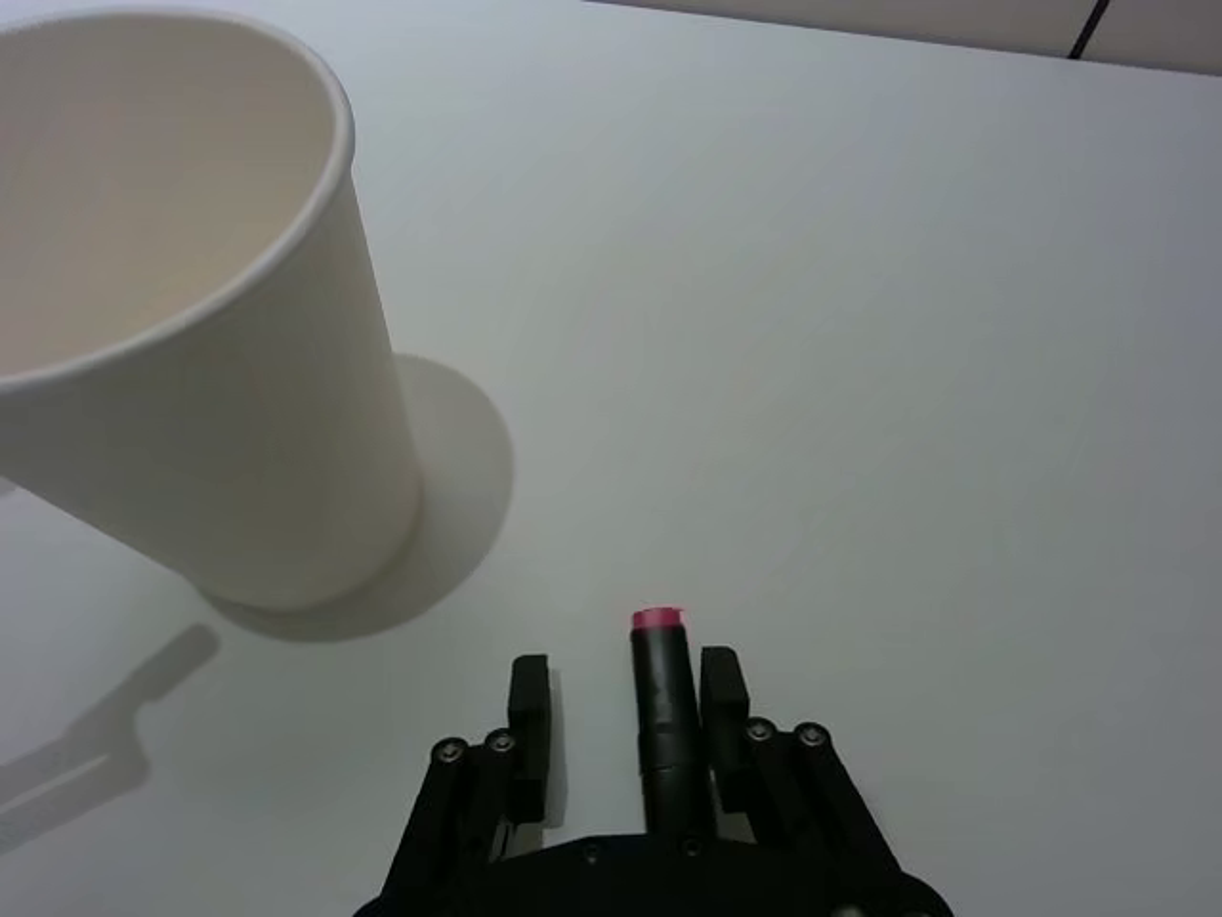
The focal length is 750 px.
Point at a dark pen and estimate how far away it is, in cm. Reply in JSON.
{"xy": [665, 715], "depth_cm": 16.4}
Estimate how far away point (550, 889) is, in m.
0.107
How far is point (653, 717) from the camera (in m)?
0.164
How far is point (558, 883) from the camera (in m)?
0.108
